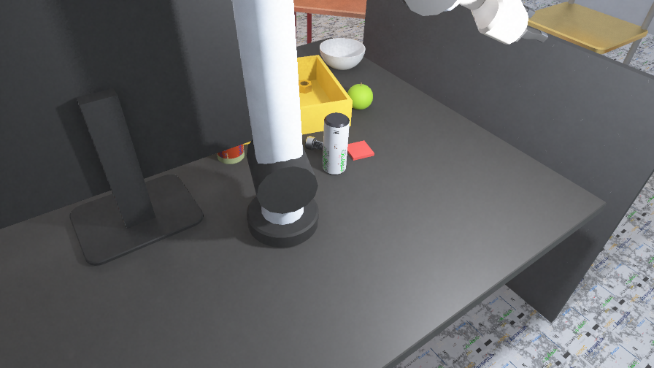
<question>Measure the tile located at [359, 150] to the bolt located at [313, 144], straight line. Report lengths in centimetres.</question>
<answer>11.0 centimetres</answer>
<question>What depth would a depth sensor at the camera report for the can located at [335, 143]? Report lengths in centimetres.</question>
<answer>94.0 centimetres</answer>
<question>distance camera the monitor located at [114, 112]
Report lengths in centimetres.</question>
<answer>70.8 centimetres</answer>
